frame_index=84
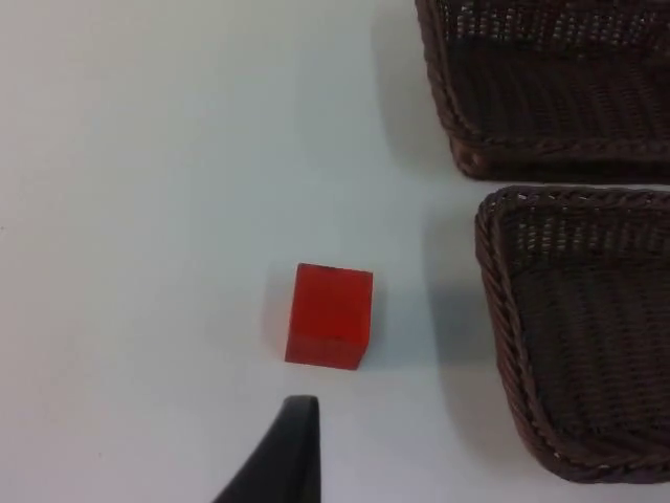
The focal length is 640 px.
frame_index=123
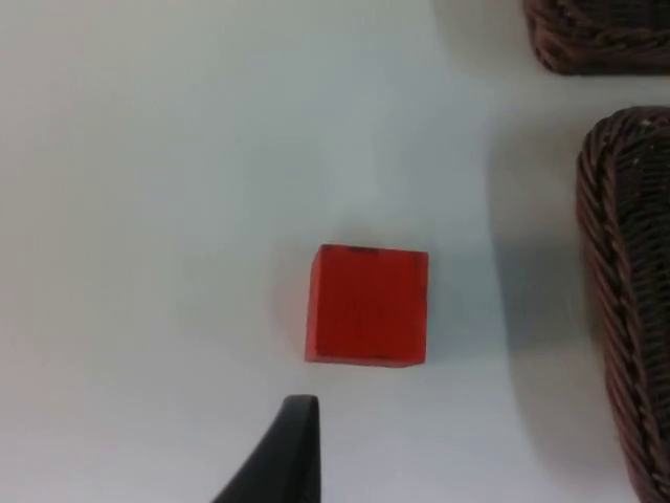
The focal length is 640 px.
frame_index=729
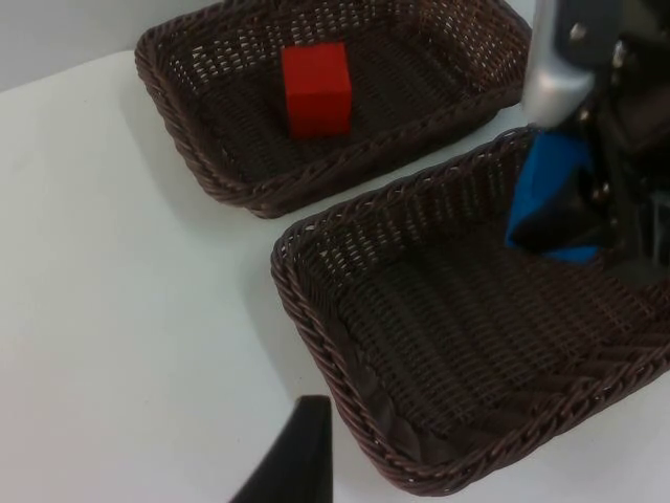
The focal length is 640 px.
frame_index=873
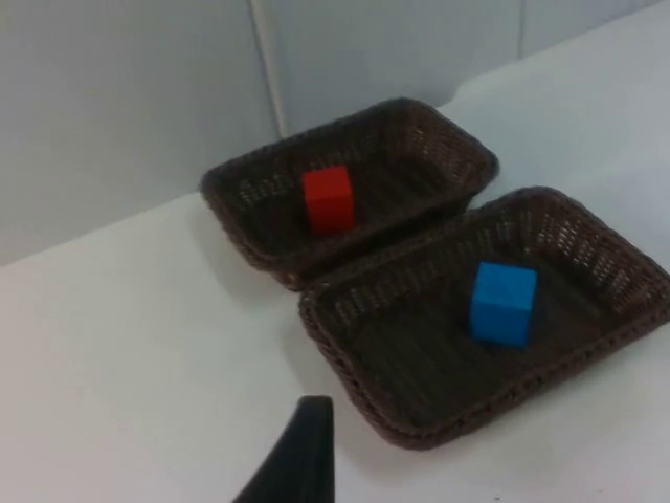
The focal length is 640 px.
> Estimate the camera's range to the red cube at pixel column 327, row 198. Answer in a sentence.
It's roughly 665 mm from the lens.
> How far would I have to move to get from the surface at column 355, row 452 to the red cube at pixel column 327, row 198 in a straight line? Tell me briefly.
Somewhere around 261 mm.
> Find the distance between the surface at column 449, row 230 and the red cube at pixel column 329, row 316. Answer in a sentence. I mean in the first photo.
That's roughly 148 mm.
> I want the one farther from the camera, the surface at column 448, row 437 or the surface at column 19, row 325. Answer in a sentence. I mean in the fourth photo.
The surface at column 19, row 325 is deeper.
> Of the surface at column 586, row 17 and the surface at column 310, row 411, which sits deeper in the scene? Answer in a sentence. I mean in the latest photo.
The surface at column 586, row 17 is the more distant one.
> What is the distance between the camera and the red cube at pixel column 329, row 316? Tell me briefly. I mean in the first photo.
Around 390 mm.
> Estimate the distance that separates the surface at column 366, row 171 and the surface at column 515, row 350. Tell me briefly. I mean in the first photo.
198 mm or so.
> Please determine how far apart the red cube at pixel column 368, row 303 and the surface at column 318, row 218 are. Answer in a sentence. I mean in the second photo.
They're about 74 mm apart.
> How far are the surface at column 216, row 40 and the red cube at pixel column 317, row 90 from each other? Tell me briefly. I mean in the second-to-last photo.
111 mm or so.
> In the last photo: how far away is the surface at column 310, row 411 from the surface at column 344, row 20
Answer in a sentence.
I get 746 mm.
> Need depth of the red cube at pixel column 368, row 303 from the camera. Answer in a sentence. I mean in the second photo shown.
It's 276 mm away.
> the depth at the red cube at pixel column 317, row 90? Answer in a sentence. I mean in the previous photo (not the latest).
The camera is 482 mm from the red cube at pixel column 317, row 90.
